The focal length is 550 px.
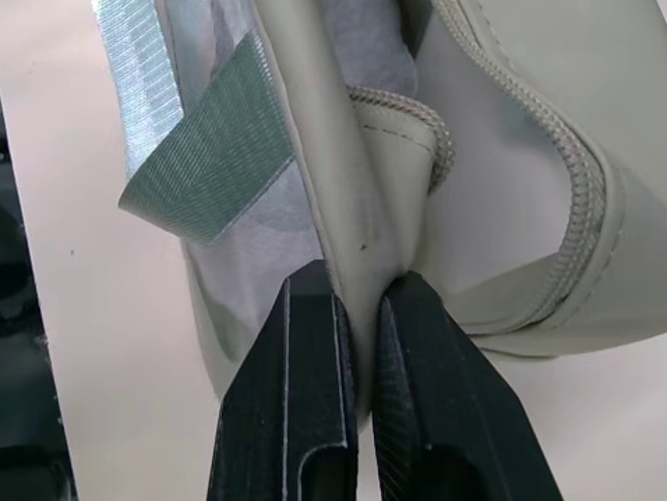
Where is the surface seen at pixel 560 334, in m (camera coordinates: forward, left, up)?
(0.105, -0.041, -0.015)

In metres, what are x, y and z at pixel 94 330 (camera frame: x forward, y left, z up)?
(0.206, 0.092, -0.030)

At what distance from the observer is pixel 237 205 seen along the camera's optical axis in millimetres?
124

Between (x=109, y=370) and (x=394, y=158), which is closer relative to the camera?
(x=394, y=158)

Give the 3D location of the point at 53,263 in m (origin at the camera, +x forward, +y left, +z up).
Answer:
(0.208, 0.109, -0.005)

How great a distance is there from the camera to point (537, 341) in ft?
0.359

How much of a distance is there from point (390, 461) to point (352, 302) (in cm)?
2.1

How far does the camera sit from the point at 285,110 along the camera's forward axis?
7.7cm

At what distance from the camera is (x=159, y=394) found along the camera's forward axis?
20.7cm

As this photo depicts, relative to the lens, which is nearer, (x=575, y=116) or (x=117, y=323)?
(x=575, y=116)

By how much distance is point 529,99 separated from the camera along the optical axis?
0.304 feet

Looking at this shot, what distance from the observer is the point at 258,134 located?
96 mm

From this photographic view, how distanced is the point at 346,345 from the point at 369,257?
0.013m

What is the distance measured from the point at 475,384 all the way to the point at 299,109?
42 mm

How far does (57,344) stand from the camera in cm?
20.2

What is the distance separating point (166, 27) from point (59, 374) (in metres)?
0.131

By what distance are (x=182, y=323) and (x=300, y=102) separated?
158 mm

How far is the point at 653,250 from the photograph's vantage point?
0.308ft

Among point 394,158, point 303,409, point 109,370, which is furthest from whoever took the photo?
point 109,370

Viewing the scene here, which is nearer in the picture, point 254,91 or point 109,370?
point 254,91

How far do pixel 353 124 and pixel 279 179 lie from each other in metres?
0.046

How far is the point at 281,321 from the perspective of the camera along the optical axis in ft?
0.238

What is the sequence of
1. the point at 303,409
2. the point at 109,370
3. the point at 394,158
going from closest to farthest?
the point at 303,409 < the point at 394,158 < the point at 109,370
